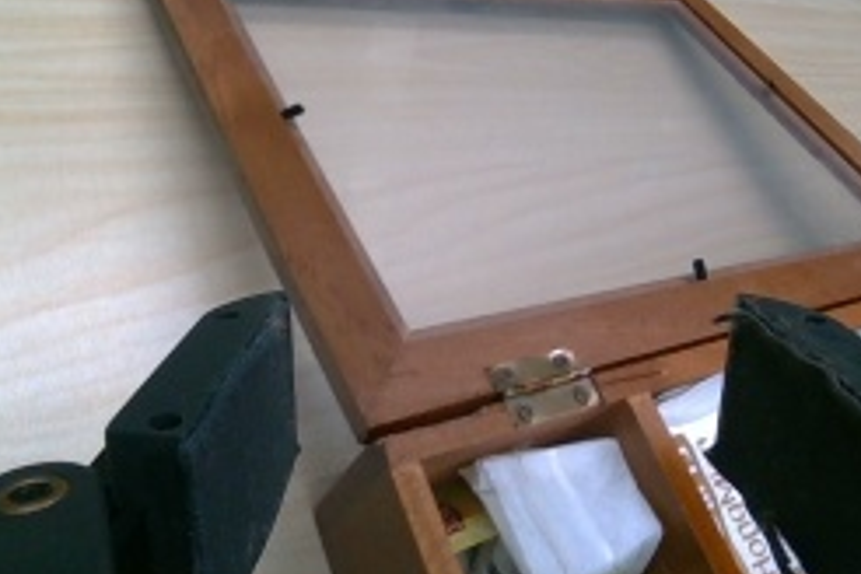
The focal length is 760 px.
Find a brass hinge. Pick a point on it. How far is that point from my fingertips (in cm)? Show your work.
Where the fingertips would meet: at (516, 355), depth ≈ 11.2 cm
Brass hinge: at (544, 383), depth ≈ 16.8 cm
Forward = object depth - fingertip depth = 16.8 - 11.2 = 5.6 cm
Right of the fingertips ≈ 1.1 cm
Down from the fingertips ≈ 1.0 cm
Distance = √(forward² + right² + down²) = √(5.6² + 1.1² + 1.0²) = 5.8 cm
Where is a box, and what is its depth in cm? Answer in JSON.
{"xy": [425, 82], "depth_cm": 28.1}
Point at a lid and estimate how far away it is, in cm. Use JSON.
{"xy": [544, 166], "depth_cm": 28.4}
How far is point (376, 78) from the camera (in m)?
0.271
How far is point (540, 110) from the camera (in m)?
0.300
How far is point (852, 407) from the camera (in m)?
0.073
